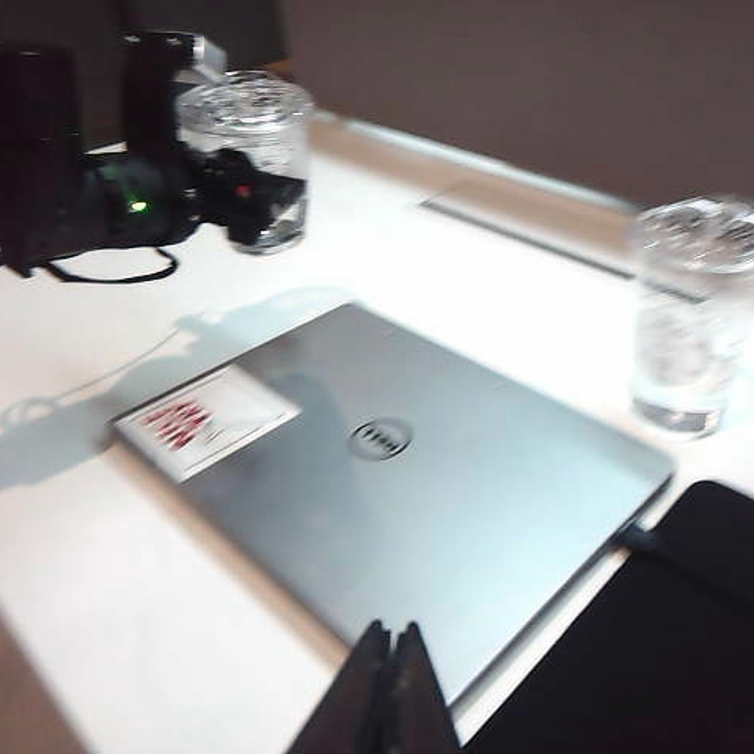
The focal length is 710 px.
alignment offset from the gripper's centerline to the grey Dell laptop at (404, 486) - left: 0.035 m, then down: 0.211 m
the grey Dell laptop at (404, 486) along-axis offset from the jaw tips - 0.281 m
